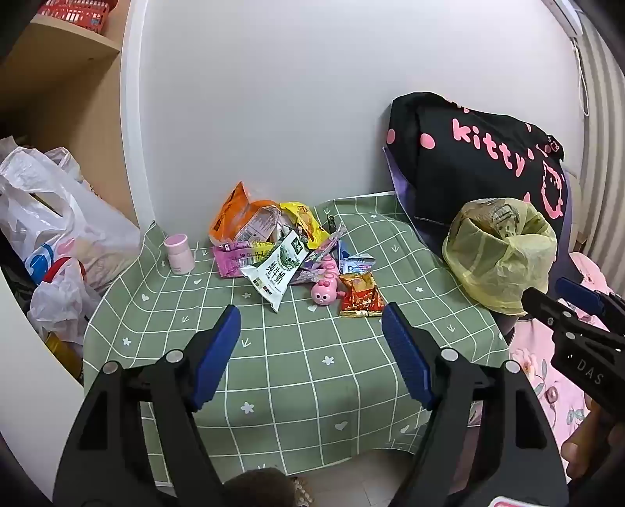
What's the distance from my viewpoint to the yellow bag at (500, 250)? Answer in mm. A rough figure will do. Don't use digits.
two hundred eighty-seven millimetres

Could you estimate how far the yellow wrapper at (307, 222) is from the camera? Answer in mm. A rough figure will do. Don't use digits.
four hundred eighty-four millimetres

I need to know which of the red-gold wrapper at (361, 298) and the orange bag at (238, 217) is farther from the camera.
the orange bag

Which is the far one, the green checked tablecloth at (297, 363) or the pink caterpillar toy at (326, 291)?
the pink caterpillar toy

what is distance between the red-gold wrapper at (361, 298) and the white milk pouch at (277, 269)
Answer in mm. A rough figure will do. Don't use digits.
one hundred thirty-seven millimetres

